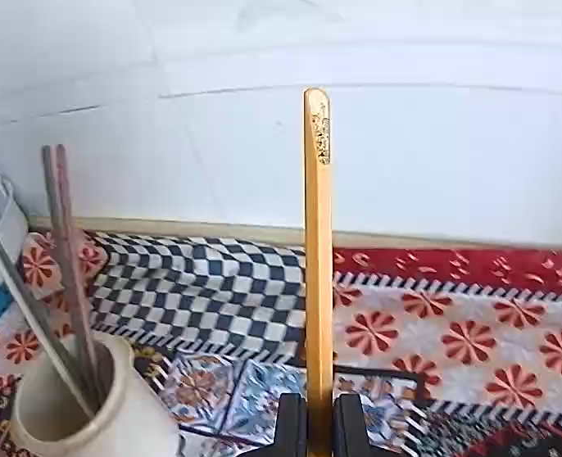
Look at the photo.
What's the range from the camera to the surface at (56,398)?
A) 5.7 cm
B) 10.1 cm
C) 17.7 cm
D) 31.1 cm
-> D
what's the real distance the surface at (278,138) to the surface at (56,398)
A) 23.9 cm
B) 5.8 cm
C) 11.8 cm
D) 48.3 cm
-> A
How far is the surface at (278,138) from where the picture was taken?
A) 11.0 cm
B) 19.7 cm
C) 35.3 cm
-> C
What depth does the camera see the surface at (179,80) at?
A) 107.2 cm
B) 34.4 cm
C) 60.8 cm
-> B
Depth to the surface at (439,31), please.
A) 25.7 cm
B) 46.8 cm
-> A
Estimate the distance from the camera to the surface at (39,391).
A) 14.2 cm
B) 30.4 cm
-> B
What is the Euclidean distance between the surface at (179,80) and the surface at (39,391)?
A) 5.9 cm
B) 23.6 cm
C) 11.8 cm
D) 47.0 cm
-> B
